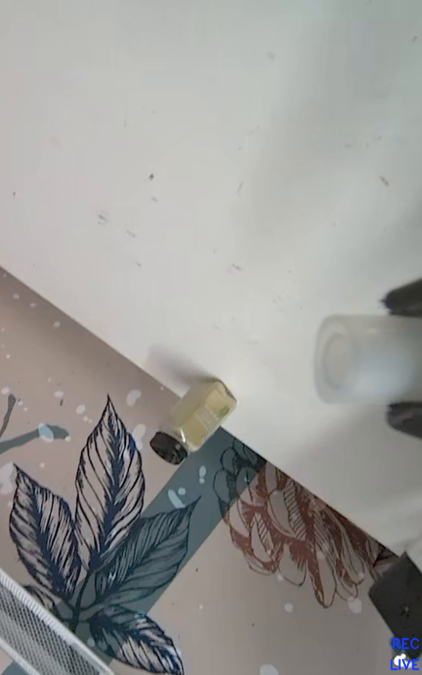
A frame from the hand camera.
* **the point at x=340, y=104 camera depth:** 37 cm
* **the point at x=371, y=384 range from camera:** 10 cm
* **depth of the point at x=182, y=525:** 74 cm
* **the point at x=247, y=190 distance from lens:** 46 cm
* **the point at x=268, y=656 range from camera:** 69 cm
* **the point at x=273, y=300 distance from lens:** 53 cm
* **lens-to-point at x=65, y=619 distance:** 65 cm
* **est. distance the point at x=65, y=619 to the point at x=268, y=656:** 24 cm
